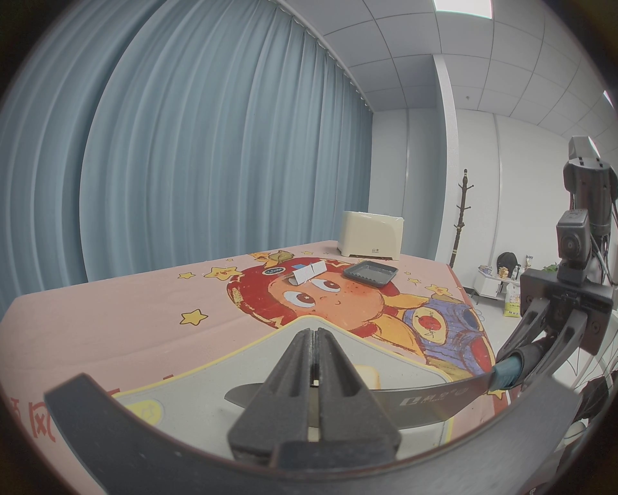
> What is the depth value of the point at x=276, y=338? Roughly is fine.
Around 17 cm
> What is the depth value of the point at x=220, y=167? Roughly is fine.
Around 81 cm
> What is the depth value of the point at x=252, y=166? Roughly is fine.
Around 99 cm
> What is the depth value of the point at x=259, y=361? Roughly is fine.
Around 14 cm
